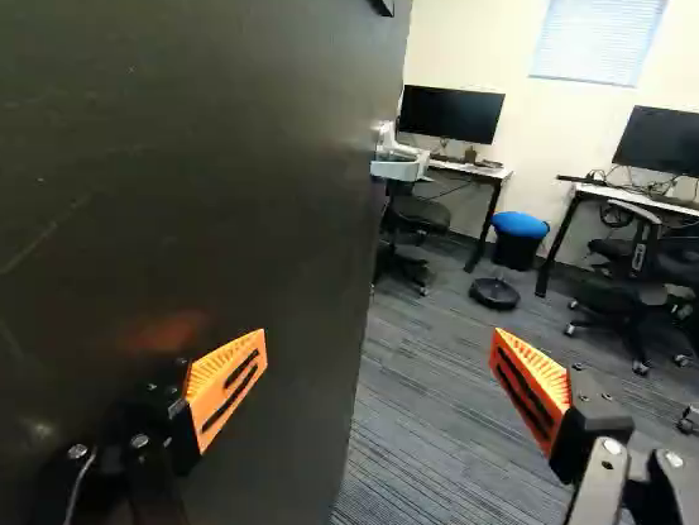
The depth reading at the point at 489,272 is 8 feet.
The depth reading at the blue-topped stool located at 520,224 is 5 feet.
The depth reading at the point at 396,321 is 6 feet.
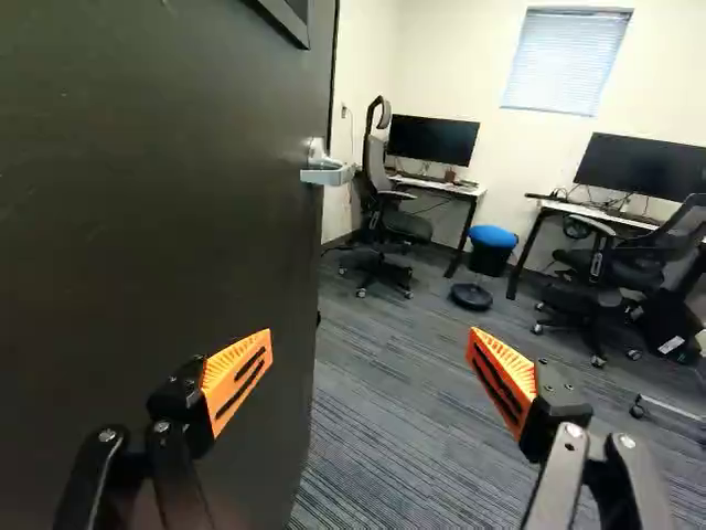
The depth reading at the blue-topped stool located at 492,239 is 6 feet.
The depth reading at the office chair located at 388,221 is 6 feet.
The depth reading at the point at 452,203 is 9 feet.
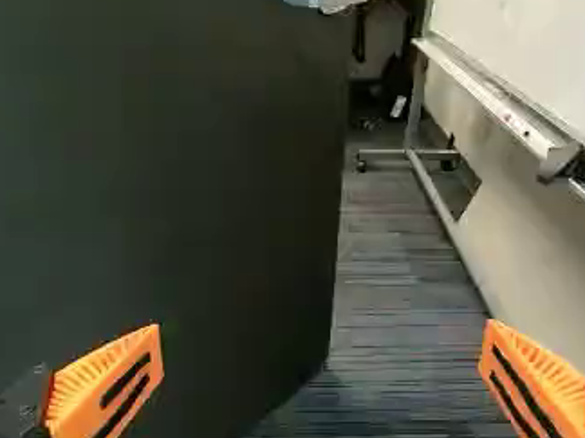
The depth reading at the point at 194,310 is 3 feet.
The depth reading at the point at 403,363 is 4 feet.
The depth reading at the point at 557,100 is 3 feet.
